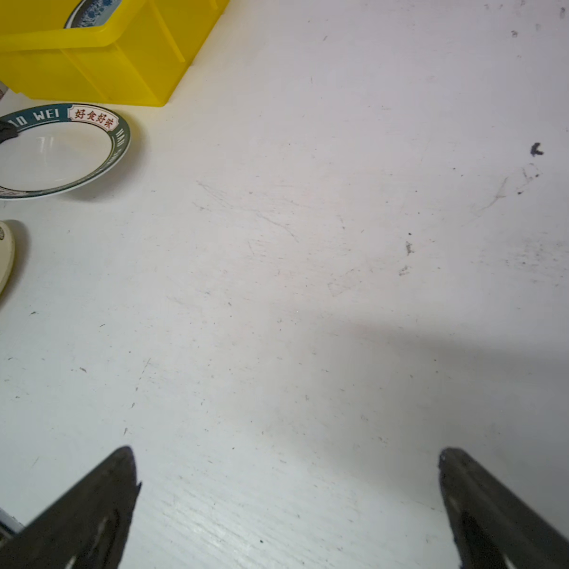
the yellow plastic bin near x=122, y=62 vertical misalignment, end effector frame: Up 133 mm.
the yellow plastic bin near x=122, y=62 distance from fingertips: 424 mm.
